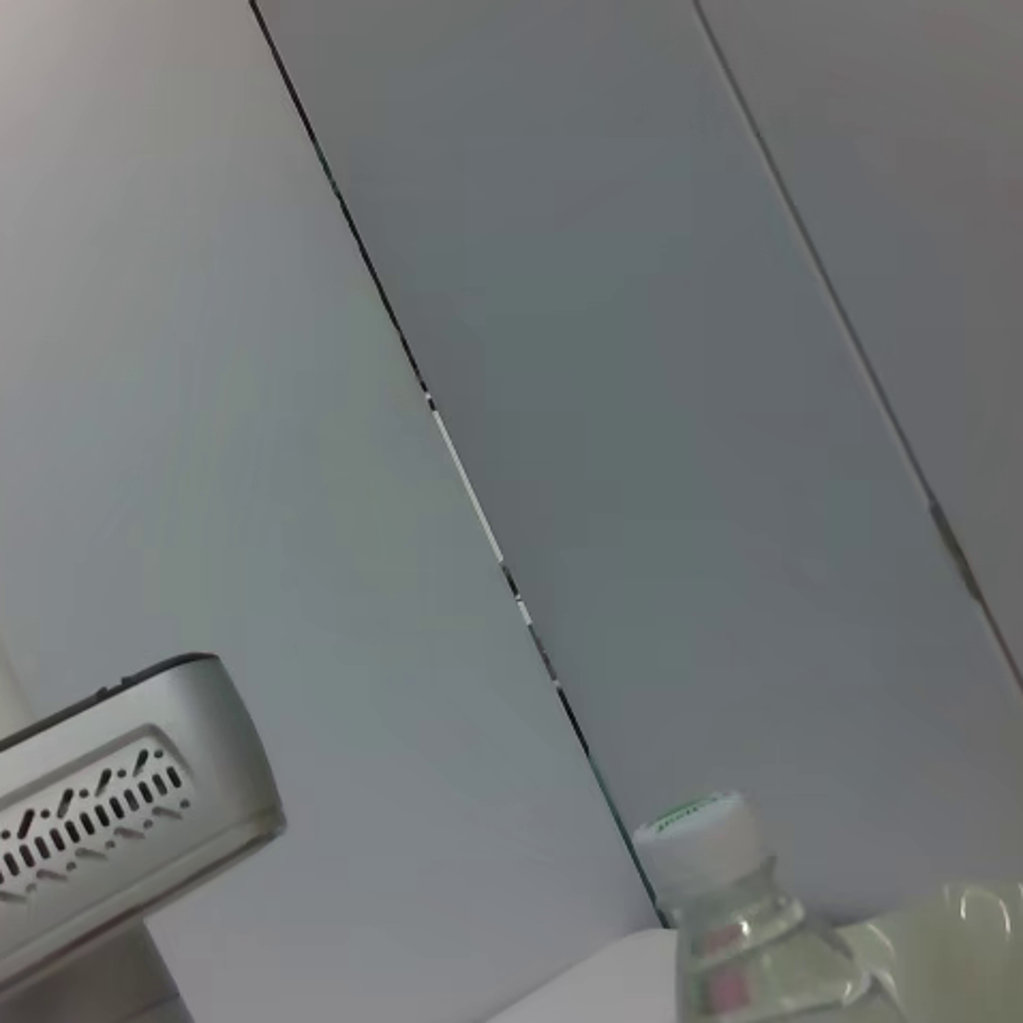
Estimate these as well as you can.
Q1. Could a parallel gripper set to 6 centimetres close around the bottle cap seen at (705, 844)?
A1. Yes

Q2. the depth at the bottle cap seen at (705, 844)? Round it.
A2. About 33 centimetres

